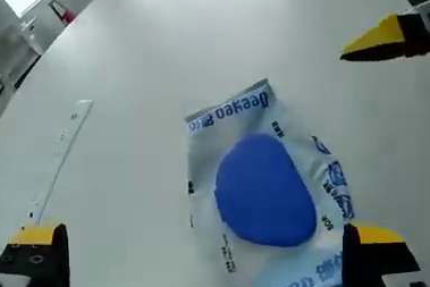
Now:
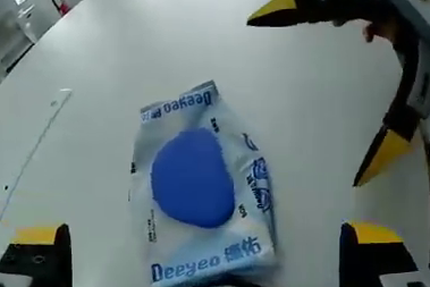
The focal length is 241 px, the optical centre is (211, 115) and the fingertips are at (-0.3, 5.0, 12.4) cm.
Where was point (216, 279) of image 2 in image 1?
out of view
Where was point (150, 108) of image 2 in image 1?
[198, 115]
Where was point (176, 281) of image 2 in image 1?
out of view
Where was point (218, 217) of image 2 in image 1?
[302, 233]
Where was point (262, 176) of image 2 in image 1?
[341, 182]
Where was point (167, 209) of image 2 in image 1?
[241, 231]
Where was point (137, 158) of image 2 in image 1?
[194, 175]
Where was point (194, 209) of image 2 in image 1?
[273, 228]
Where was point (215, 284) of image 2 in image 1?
out of view
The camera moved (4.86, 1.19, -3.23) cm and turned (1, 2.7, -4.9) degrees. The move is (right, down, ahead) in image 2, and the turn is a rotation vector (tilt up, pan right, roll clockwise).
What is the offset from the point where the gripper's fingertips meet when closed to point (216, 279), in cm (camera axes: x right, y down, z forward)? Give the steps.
Match in image 1: out of view, so can't triangulate
Estimated depth ≈ 16.3 cm
Right of the camera ≈ 0.4 cm
Down from the camera ≈ 13.3 cm
From the fingertips = (right, down, depth) - fingertips = (0.4, 13.3, 16.3) - (-0.3, 5.0, 12.4) = (0.7, 8.3, 3.9) cm
Between the fingers? no
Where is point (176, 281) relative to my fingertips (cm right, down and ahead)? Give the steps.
Match in image 1: out of view, so can't triangulate
Estimated depth ≈ 15.6 cm
Right of the camera ≈ -2.7 cm
Down from the camera ≈ 13.1 cm
From the fingertips = (right, down, depth) - fingertips = (-2.7, 13.1, 15.6) - (-0.3, 5.0, 12.4) = (-2.4, 8.1, 3.2) cm
Between the fingers? no
